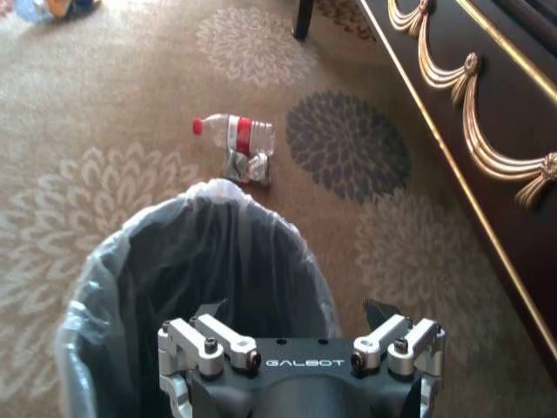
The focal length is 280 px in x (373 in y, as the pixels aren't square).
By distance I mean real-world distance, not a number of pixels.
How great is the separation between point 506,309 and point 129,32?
121.8 cm

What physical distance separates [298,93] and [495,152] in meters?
0.71

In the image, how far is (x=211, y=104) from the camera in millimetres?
813

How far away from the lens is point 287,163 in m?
0.73

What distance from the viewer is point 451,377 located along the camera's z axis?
1.681 feet

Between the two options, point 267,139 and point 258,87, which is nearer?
point 267,139

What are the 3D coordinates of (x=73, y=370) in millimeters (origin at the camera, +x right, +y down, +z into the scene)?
(-150, 84, 204)

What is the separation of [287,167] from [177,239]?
1.484 ft

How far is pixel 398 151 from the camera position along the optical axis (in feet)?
2.70

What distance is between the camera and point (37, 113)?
0.71 metres

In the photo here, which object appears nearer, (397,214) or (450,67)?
(450,67)

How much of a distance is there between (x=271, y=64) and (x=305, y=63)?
0.13 meters

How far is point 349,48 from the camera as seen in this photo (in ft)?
3.63

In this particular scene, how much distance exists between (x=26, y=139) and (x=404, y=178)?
0.94 m

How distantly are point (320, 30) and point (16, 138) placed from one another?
1.01 metres

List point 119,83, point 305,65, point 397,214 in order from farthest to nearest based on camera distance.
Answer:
1. point 305,65
2. point 119,83
3. point 397,214

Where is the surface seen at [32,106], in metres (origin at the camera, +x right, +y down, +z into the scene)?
(-0.634, -0.208, 0.721)

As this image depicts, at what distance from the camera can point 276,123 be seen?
0.81 metres

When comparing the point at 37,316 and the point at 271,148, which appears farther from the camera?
the point at 271,148

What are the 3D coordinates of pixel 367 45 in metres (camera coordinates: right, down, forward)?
(0.350, -0.512, 1.140)

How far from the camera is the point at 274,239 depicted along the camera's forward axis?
0.31 meters

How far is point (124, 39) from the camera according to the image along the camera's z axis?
92.9 centimetres

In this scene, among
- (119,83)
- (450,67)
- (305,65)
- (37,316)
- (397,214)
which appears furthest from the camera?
(305,65)
